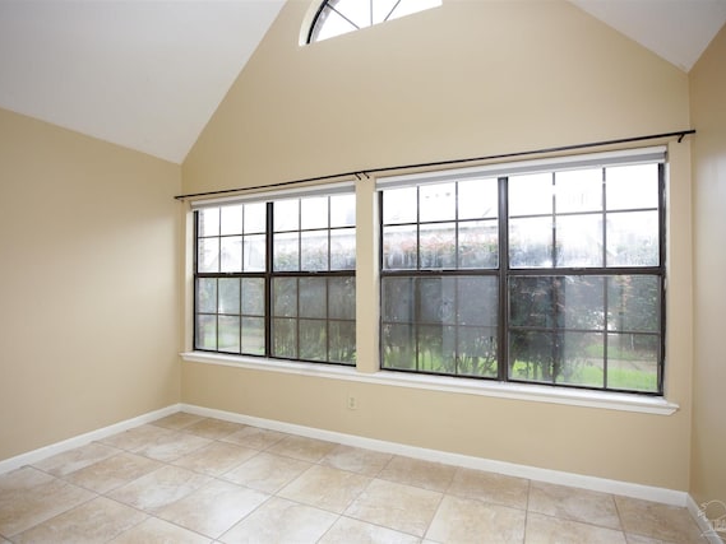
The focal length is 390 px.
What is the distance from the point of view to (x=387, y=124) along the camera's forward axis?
3.05m

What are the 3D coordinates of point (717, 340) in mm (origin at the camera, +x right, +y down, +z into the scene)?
(1816, 353, 1989)

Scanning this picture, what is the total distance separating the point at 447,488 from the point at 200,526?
1.49 meters

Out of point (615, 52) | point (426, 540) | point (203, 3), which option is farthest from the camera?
point (203, 3)

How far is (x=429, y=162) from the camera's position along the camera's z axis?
291 centimetres

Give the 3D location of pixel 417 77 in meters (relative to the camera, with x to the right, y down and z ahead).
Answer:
(0.41, -1.47, 2.91)

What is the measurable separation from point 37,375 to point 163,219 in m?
1.72

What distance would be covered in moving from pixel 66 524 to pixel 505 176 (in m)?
3.45

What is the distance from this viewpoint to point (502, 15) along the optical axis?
2.65m

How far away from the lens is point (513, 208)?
9.12 feet

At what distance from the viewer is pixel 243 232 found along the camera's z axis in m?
3.92

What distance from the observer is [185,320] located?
409 centimetres

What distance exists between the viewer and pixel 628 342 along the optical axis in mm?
2512

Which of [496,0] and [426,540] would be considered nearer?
[426,540]

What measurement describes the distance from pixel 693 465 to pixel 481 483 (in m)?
1.21

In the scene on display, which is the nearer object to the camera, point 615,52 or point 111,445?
point 615,52

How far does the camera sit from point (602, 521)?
2161 millimetres

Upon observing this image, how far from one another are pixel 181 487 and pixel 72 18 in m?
3.20

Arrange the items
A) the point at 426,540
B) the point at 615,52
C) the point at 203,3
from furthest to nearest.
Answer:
1. the point at 203,3
2. the point at 615,52
3. the point at 426,540

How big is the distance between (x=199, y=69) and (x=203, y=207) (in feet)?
4.21

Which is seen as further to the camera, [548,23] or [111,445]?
[111,445]

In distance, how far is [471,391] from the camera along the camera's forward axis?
278 cm

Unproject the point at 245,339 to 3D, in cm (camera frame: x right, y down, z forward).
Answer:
(-118, 68, 389)
